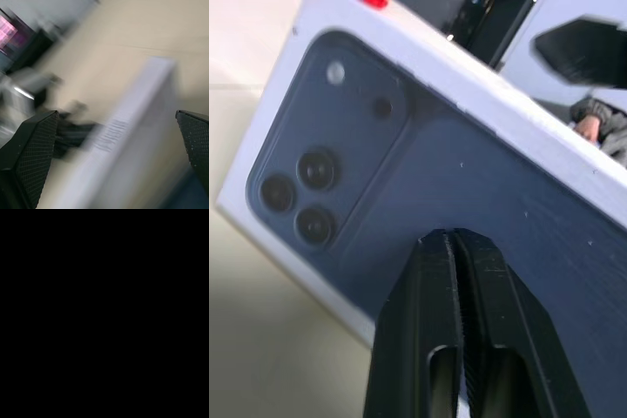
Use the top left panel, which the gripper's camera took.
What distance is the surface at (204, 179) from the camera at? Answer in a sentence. The photo places the surface at (204, 179) at a depth of 0.076 m.
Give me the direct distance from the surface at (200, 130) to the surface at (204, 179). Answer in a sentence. From the surface at (200, 130) to the surface at (204, 179) it is 0.021 m.
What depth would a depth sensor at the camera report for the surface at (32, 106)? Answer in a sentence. Along the camera's viewing axis, the surface at (32, 106) is 0.192 m out.
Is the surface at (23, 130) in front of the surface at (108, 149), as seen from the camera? yes
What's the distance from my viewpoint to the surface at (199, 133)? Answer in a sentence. From the viewpoint of this photo, the surface at (199, 133) is 0.080 m away.
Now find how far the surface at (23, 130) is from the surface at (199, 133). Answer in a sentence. Between the surface at (199, 133) and the surface at (23, 130), the distance is 0.078 m.
